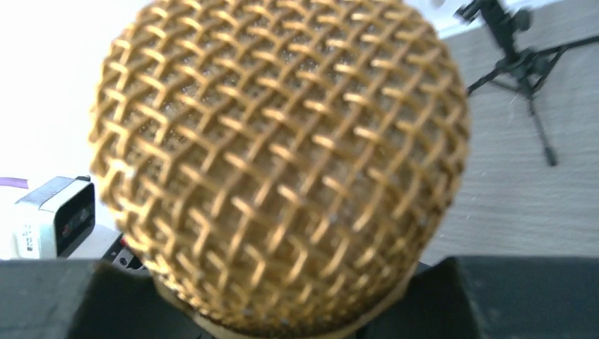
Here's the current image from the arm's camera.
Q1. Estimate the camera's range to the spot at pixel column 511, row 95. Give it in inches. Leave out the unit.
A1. 16.7

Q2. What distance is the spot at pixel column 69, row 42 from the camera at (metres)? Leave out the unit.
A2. 0.604

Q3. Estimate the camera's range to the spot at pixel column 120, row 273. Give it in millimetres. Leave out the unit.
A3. 38

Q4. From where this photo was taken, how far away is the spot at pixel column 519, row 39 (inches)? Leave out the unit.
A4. 17.5

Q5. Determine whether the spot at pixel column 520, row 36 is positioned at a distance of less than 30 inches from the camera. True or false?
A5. True

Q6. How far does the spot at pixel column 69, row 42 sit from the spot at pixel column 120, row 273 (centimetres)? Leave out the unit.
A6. 76.2

